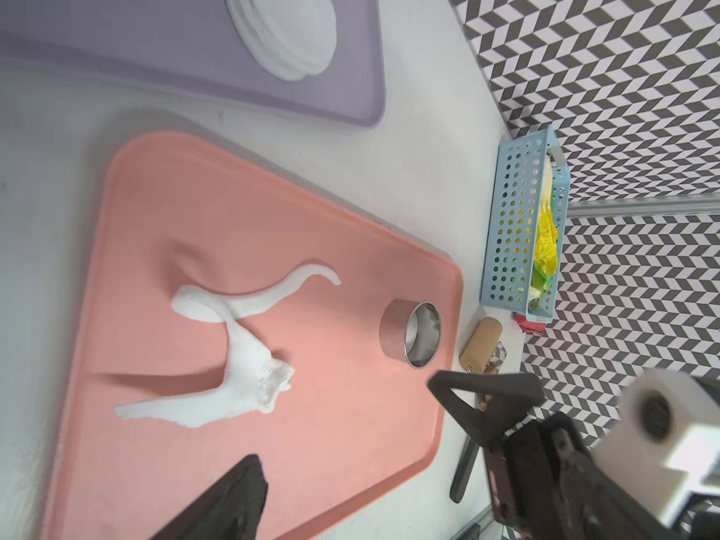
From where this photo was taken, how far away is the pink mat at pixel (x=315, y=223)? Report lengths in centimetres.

Approx. 27.7 centimetres.

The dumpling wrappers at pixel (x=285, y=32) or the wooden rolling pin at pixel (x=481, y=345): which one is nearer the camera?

The dumpling wrappers.

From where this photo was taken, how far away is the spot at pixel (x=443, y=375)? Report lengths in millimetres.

Approx. 215 millimetres.

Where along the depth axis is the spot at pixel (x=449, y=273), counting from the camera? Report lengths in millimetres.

Approx. 463 millimetres.

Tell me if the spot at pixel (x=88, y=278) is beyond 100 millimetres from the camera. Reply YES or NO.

YES.

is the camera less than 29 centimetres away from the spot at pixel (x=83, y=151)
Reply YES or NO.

YES.

